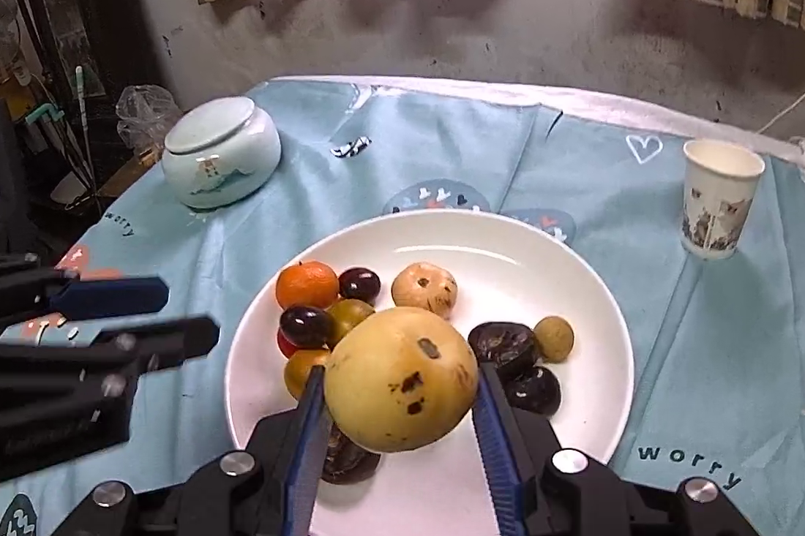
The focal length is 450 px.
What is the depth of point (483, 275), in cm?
32.8
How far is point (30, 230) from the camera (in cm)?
147.3
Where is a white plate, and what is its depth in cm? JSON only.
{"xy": [425, 507], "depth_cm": 22.2}
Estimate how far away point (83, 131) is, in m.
1.39
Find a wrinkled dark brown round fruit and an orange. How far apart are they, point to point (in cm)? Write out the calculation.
Wrinkled dark brown round fruit: pixel (506, 346), depth ~ 25.6 cm
Orange: pixel (307, 283), depth ~ 29.8 cm
Difference across the image ~ 13.0 cm
Depth difference = 29.8 - 25.6 = 4.2 cm
Total distance = sqrt(difference across the image**2 + depth difference**2) = sqrt(13.0**2 + 4.2**2) = 13.7 cm
